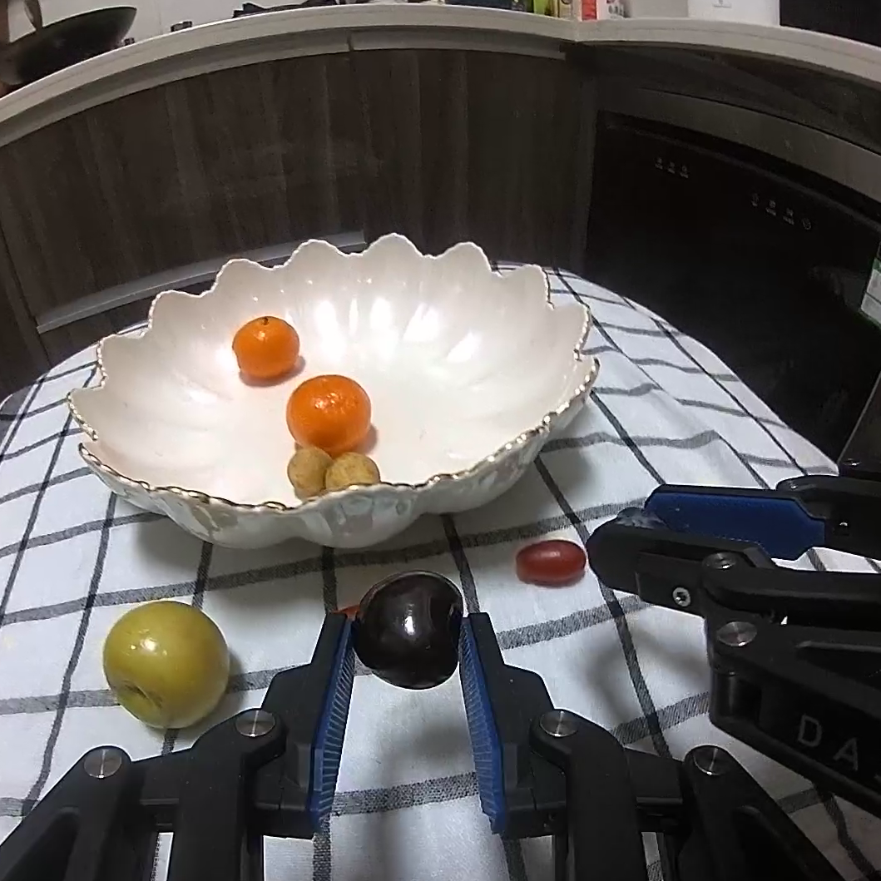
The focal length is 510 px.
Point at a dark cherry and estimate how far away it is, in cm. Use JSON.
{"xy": [409, 629], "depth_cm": 11.0}
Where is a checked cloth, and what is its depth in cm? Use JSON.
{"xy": [22, 597], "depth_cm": 21.2}
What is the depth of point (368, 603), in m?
0.119
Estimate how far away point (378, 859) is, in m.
0.136
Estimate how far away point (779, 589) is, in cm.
7.5
